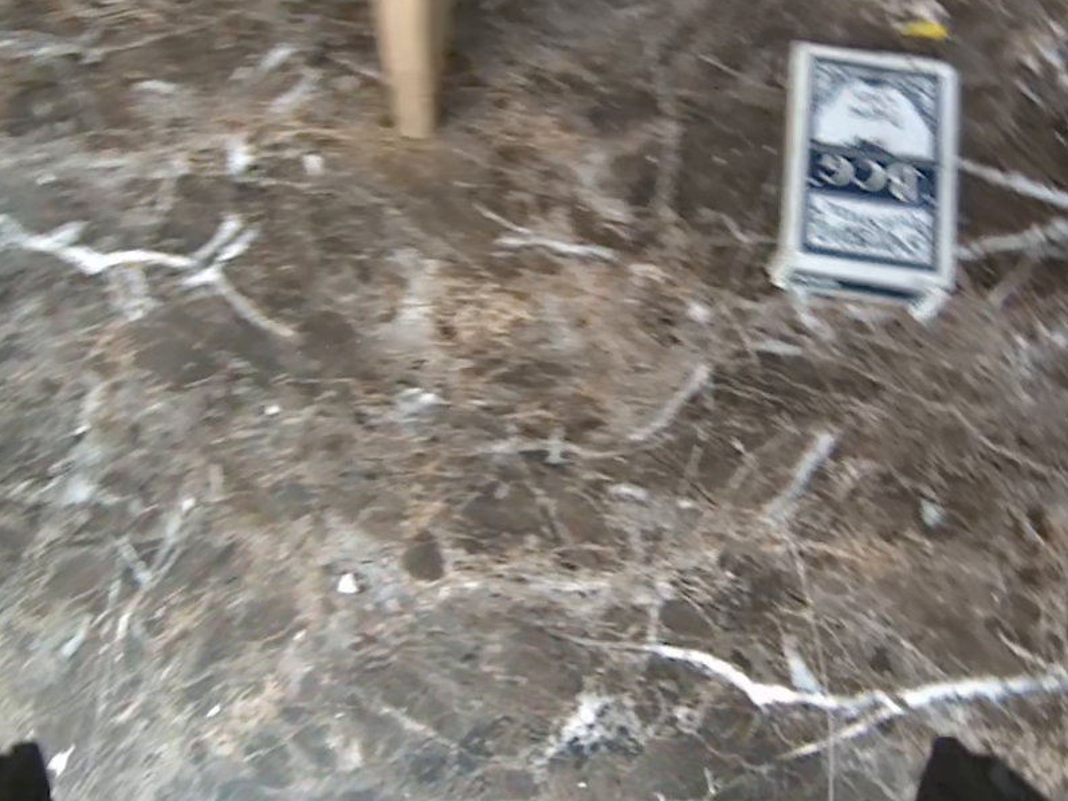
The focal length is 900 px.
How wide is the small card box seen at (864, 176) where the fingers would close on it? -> approx. 6.7 centimetres
